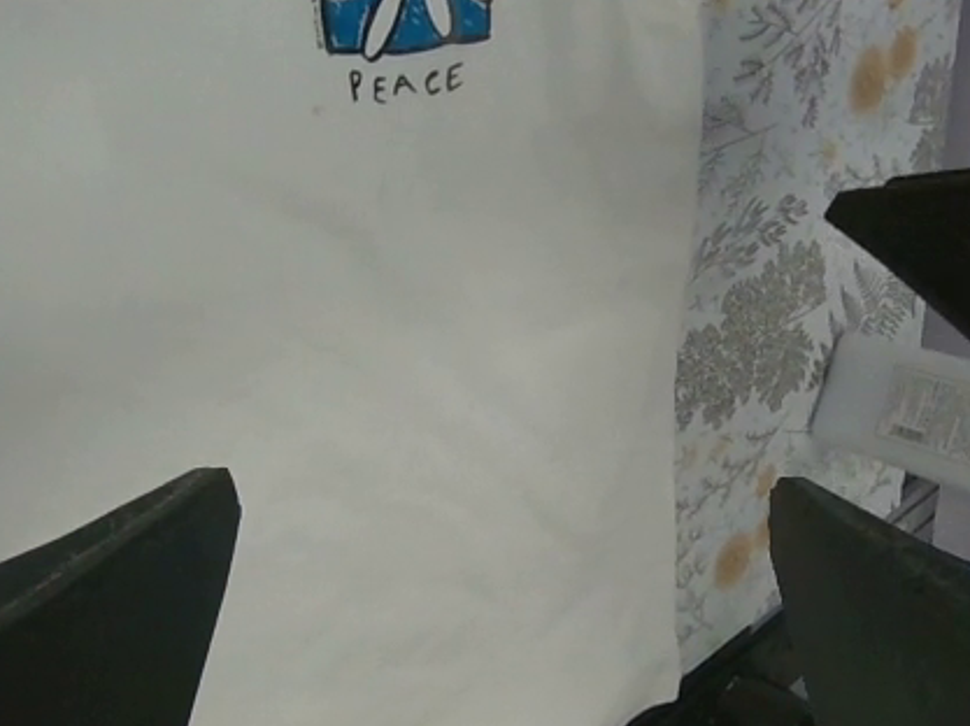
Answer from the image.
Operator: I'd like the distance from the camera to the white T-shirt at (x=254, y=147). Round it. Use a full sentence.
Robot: The z-distance from the camera to the white T-shirt is 30 cm.
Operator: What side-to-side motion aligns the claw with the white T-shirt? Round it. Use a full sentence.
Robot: The left/right displacement of the white T-shirt relative to the tool tip is 8 cm left.
